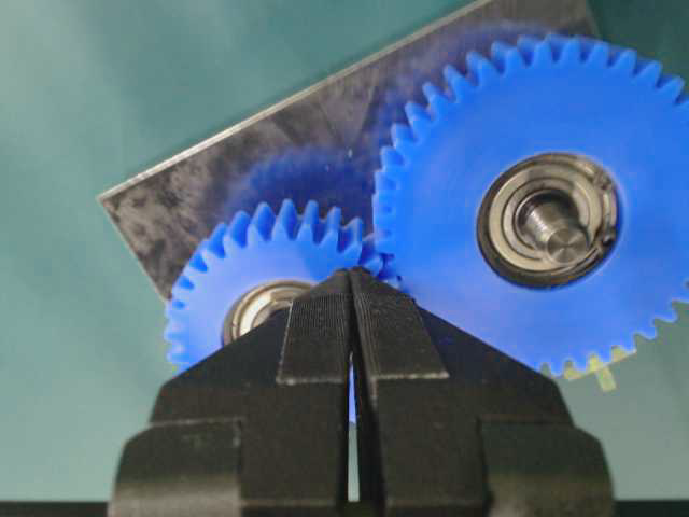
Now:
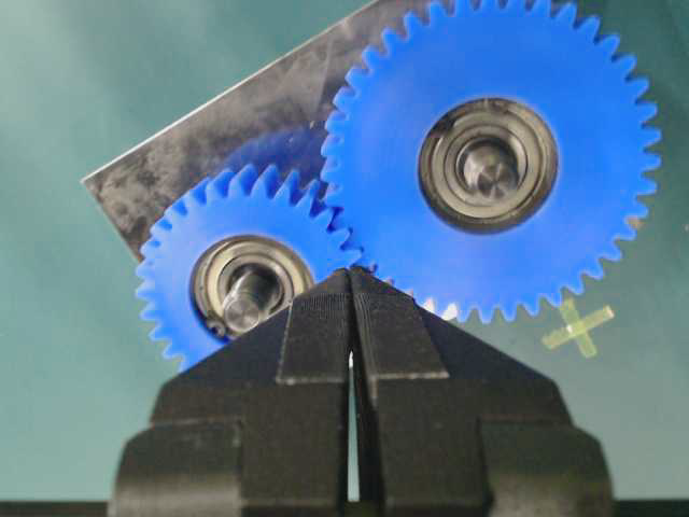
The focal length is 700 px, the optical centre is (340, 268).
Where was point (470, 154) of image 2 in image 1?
[533, 208]
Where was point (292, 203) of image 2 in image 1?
[340, 249]
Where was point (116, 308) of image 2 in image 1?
[121, 325]
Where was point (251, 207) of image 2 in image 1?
[295, 252]
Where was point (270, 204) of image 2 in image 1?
[316, 250]
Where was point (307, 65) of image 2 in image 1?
[350, 91]
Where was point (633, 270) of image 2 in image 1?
hidden
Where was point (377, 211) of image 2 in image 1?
[430, 262]
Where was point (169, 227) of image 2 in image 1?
[204, 269]
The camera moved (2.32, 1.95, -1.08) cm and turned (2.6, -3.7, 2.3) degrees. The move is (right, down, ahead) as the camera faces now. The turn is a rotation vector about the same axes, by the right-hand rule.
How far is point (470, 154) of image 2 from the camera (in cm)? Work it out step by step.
In image 1: (533, 208)
Lens distortion: small
Corrected for the turn = (533, 208) rotated by (-2.6, 3.7, -2.3) degrees = (580, 230)
Shift in x = 580 - 470 = 110 px
Pixels from centre = 580 - 340 = 240 px
Depth = (focal length * move right - pixels from centre * move ahead) / shift = (700 * 2.32 - 240 * (-1.08)) / 110 = (1624 - (-259.2)) / 110 = 1883.2 / 110 = 17.1 cm
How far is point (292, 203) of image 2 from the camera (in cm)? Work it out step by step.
In image 1: (340, 249)
Lens distortion: small
Corrected for the turn = (340, 249) rotated by (-2.6, 3.7, -2.3) degrees = (385, 280)
Shift in x = 385 - 292 = 93 px
Pixels from centre = 385 - 340 = 45 px
Depth = (focal length * move right - pixels from centre * move ahead) / shift = (700 * 2.32 - 45 * (-1.08)) / 93 = (1624 - (-48.6)) / 93 = 1672.6 / 93 = 18.0 cm
